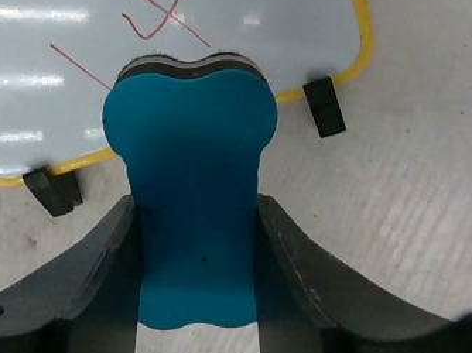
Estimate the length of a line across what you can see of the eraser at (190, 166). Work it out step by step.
Physical span ~ 7.0 cm
Endpoints: (189, 63), (194, 324)
Span in pixels = sqrt((194 - 189)**2 + (324 - 63)**2) = 261 px
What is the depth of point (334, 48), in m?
0.26
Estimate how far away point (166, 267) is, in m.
0.14
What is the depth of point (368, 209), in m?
0.28
